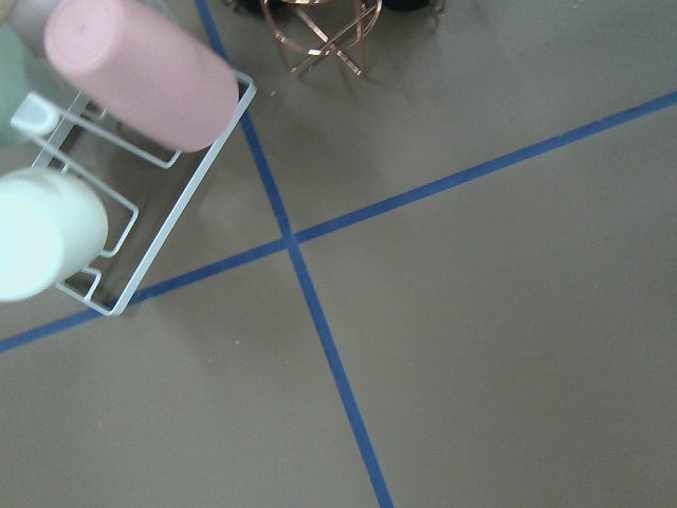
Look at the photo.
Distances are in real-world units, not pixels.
The point at column 572, row 271 and the point at column 179, row 253: distance?
around 307 mm
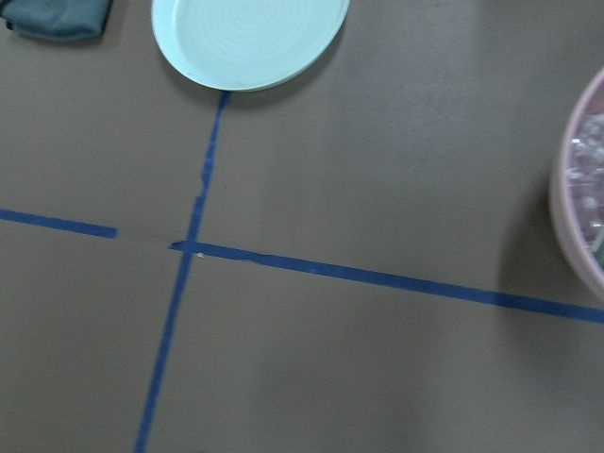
The point at column 463, row 225 and the point at column 498, row 165: distance?
around 56 mm
